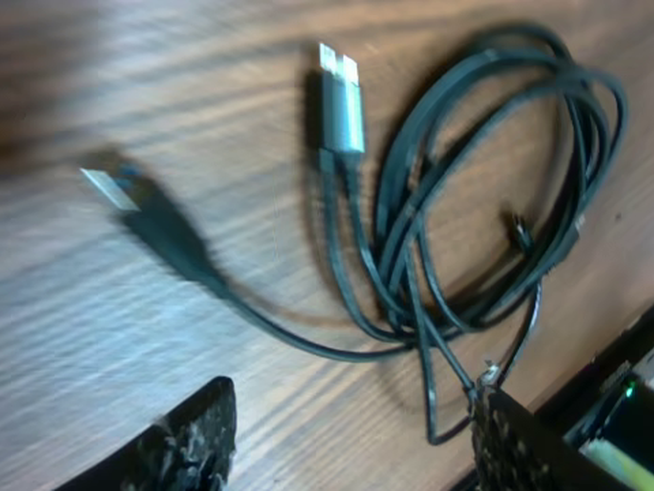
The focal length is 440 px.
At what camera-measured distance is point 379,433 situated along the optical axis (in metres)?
0.238

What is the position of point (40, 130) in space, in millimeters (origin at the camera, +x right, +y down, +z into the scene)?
(-65, -26, 105)

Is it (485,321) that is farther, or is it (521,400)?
(521,400)

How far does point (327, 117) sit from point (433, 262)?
0.097m

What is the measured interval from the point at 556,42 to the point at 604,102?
0.069 meters

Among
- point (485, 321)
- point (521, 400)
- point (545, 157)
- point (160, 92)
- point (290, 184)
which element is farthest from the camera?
point (521, 400)

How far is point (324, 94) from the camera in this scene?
13.3cm

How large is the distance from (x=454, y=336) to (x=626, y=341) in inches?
10.73

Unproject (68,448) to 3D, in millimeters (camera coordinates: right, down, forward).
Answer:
(-80, 63, 143)

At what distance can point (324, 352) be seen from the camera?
18.1 cm

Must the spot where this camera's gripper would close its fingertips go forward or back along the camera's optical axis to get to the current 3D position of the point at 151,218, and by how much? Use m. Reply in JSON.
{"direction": "forward", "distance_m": 0.032}

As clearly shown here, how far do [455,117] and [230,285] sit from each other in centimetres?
10.7

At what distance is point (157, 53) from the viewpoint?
0.111 metres

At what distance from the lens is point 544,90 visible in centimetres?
18.2

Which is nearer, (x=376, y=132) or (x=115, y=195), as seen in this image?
(x=115, y=195)

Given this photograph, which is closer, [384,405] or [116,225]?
[116,225]

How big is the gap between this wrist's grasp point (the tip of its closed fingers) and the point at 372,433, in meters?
0.156

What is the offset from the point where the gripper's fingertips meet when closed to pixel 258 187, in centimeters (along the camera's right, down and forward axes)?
(-2.8, -5.2, 4.5)

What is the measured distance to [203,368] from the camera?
15.8cm

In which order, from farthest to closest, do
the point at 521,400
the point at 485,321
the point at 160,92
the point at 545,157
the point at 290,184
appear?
the point at 521,400, the point at 485,321, the point at 545,157, the point at 290,184, the point at 160,92

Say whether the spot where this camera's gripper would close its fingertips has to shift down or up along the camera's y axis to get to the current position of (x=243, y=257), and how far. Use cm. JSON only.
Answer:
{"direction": "up", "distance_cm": 3.0}

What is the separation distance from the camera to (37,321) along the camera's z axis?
0.401 ft

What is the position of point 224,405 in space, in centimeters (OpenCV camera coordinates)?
(-2.0, 3.1, 8.8)

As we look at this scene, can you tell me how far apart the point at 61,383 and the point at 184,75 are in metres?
0.094

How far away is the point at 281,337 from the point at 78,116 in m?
0.096

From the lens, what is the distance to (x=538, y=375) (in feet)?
1.084

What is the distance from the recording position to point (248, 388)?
17.3 centimetres
